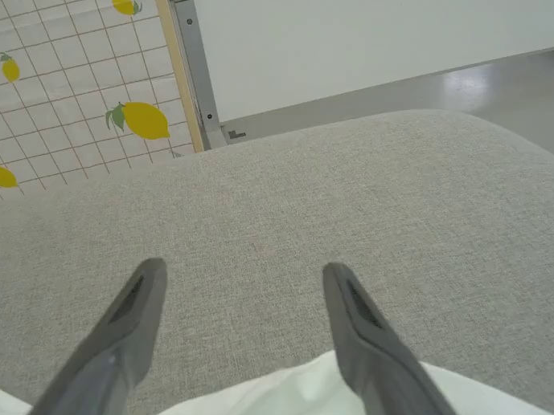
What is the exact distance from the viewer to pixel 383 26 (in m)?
0.990

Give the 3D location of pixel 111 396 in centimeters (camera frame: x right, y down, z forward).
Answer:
(-3.0, 3.5, 6.8)

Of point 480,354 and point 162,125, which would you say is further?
point 162,125

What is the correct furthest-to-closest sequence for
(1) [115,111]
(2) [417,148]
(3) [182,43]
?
1. (3) [182,43]
2. (1) [115,111]
3. (2) [417,148]

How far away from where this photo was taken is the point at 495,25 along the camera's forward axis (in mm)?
1063

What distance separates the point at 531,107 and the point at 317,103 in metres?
0.519

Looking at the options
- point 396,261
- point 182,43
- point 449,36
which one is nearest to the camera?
point 396,261

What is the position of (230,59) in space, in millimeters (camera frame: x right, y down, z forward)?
(-108, -343, 940)

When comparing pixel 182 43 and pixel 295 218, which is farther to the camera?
pixel 182 43

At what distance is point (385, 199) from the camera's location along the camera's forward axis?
283 mm

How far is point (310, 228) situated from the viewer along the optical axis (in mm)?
256

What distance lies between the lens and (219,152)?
352 millimetres

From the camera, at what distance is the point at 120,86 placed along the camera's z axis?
0.736 metres

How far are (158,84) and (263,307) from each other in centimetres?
65.6

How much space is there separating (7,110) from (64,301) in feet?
2.203

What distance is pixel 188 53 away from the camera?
0.887 metres

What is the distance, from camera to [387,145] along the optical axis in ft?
1.131

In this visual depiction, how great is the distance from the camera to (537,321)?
20.6cm

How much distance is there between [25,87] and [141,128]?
0.220 meters

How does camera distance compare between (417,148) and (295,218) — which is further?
(417,148)

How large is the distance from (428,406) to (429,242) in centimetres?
19.5

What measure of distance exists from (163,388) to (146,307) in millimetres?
101

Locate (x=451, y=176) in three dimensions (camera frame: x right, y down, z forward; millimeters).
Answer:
(126, -22, 306)
